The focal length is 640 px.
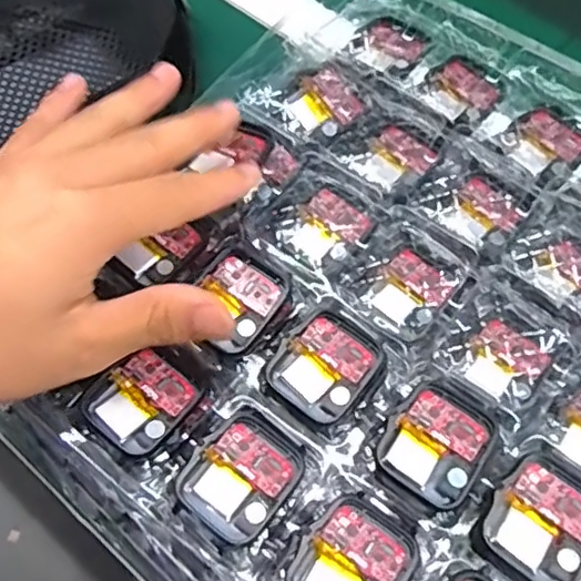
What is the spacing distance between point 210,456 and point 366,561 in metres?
0.069

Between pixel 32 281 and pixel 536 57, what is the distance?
0.265 meters

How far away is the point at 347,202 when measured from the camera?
0.305 meters

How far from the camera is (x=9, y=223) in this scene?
0.698ft

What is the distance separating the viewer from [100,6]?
1.146 ft

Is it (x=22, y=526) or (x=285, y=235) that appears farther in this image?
(x=22, y=526)

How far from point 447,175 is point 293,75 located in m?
0.098

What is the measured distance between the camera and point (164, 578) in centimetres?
26.6

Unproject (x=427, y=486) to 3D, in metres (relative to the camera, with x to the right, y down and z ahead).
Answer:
(0.052, 0.075, 0.243)

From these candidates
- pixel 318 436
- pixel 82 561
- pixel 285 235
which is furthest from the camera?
pixel 82 561

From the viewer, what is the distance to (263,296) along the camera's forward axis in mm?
279

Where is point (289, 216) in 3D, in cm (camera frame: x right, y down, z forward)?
(0.0, -3.5, 30.5)

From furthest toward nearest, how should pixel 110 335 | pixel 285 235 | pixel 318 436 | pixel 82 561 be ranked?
pixel 82 561 → pixel 285 235 → pixel 318 436 → pixel 110 335

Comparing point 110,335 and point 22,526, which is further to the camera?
point 22,526

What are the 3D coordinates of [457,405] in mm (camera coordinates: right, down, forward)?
(66, 46, 255)

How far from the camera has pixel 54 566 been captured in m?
0.958

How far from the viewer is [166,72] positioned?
0.285 m

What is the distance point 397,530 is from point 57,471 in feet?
0.505

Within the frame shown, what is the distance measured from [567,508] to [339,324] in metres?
0.111

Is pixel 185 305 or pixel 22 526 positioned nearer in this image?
pixel 185 305

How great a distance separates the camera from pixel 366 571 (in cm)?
23.0

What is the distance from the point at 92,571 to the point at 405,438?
33.90 inches

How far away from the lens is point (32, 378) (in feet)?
0.748
